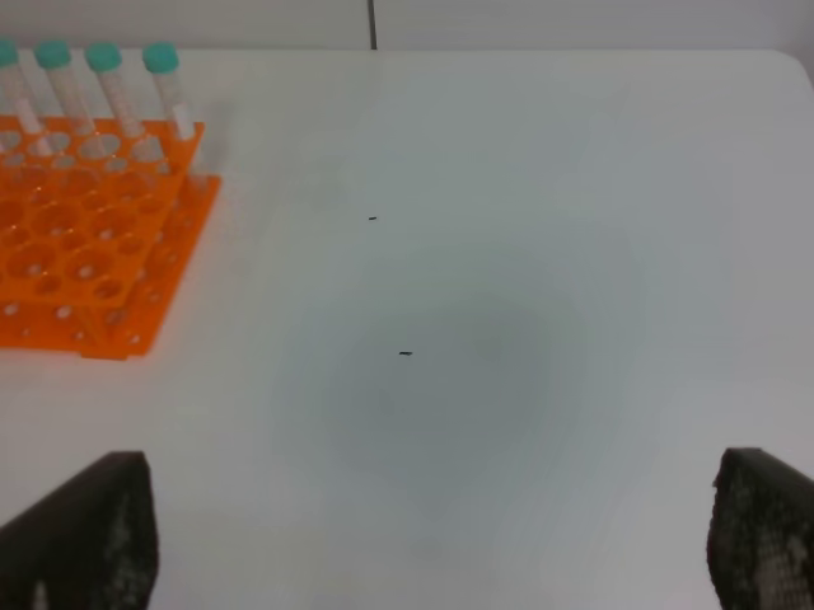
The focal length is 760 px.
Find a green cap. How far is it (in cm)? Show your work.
Pixel: (159, 56)
Endpoints: (143, 57), (177, 57)
Size in pixels = 177 - 143 = 34 px
Actual size: about 2.1 cm
Depth = focal length * actual size / size in pixels = 760 * 2.1 / 34 = 46.9 cm
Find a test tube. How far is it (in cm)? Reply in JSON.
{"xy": [103, 56], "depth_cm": 49.1}
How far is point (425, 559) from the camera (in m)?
0.380
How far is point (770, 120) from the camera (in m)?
0.599
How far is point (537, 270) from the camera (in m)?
0.507
